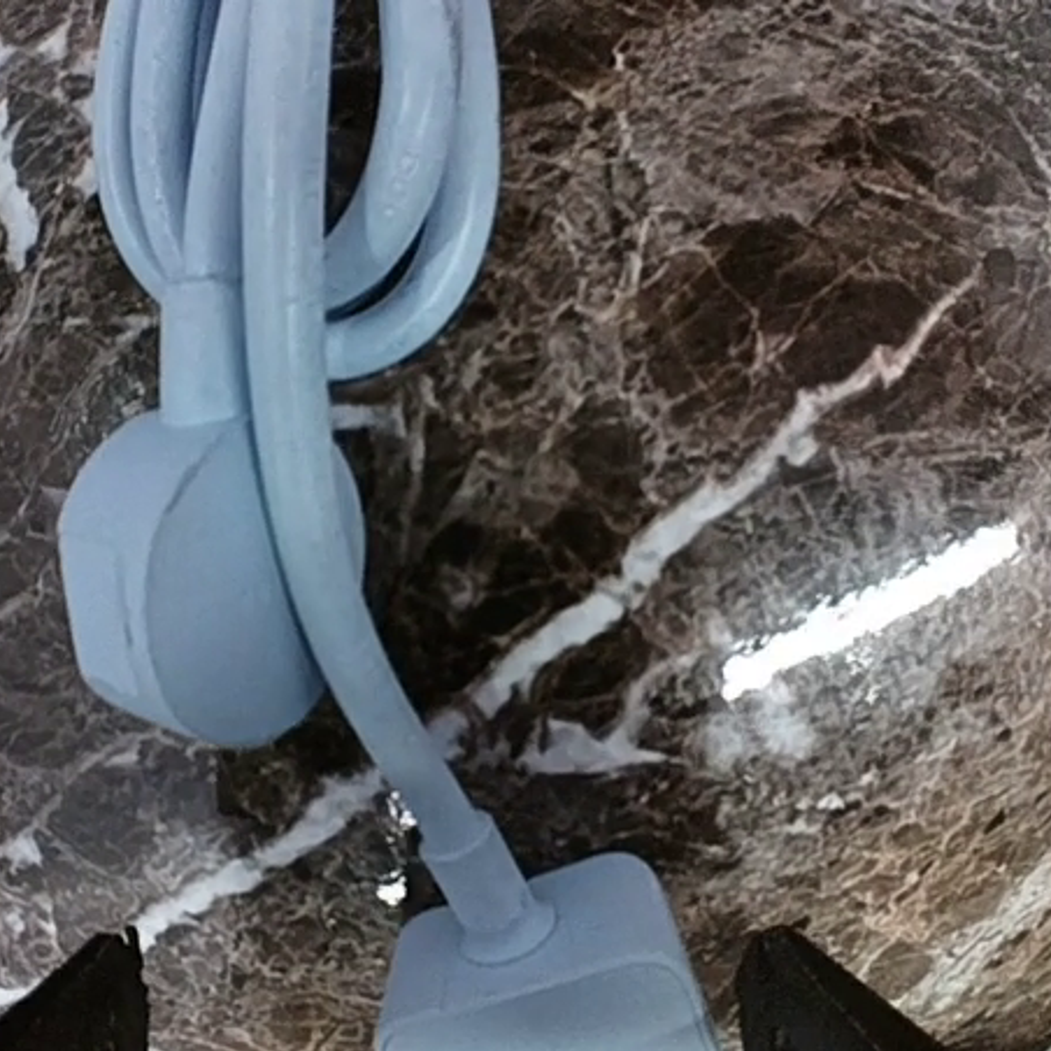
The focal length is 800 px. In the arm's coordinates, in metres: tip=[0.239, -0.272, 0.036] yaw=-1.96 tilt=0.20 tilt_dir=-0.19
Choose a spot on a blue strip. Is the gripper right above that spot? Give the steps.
Blue strip: pixel (556, 1001)
Where the gripper would land: (452, 984)
Gap right in the picture: about 0.013 m
Gap up in the picture: about 0.000 m
Picture right, in the arm's axes = (cos(yaw), sin(yaw)) = (cos(-1.96), sin(-1.96)) = (-0.379, -0.925)
Picture up, in the arm's axes = (-sin(yaw), cos(yaw)) = (0.925, -0.379)
Move = gap right * picture right + gap up * picture up = 0.013 * (-0.379, -0.925) + 0.000 * (0.925, -0.379) = (-0.005, -0.012) m
Goal = tip + move = (0.239, -0.272) + (-0.005, -0.012) = (0.234, -0.284) m
Length of the move = sqrt((-0.005)^2 + (-0.012)^2) = 0.013 m
Lined up (within 0.02 m)? 0.013 < 0.02, so yes
